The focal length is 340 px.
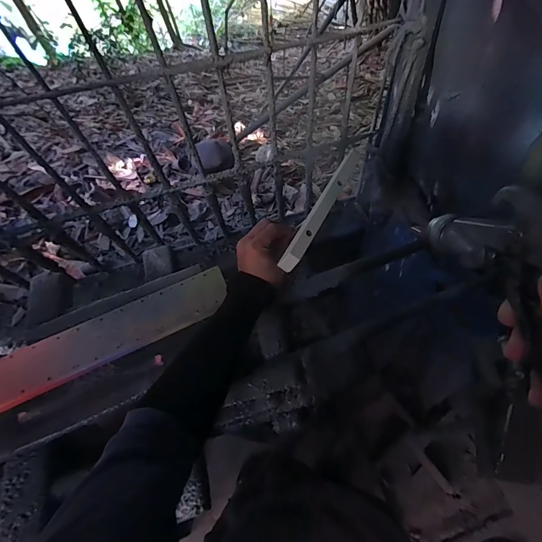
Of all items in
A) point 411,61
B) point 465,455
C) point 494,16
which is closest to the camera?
point 494,16

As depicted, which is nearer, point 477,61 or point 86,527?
point 86,527

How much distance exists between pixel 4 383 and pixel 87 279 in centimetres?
76.8

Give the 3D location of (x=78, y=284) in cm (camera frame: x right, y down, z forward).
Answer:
(-68.7, 4.2, 129.3)

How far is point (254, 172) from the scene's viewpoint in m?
2.456

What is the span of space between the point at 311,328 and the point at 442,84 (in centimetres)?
62.7

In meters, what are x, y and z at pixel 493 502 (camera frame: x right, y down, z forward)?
(0.718, 0.738, 1.072)

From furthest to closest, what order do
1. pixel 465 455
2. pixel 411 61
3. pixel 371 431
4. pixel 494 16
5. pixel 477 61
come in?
pixel 371 431, pixel 465 455, pixel 411 61, pixel 477 61, pixel 494 16

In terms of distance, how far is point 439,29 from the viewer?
2.109ft

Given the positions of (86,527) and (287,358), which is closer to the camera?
(86,527)

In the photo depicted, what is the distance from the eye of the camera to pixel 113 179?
2.379 meters

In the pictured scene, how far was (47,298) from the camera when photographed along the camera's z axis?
0.768 m

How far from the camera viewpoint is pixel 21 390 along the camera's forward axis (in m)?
0.590

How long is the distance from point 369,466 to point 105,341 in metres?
1.118

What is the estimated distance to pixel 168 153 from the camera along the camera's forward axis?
2.478 m

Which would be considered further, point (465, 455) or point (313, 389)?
point (465, 455)

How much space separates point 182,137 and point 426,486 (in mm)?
2604

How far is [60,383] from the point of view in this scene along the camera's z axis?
0.601 m

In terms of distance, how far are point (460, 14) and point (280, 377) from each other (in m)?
0.780

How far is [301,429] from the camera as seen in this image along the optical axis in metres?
0.653

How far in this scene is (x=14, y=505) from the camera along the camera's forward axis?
582 millimetres

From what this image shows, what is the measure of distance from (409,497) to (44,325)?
125.5 centimetres

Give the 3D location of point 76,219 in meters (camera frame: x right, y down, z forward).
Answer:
(-1.085, -0.303, 1.989)
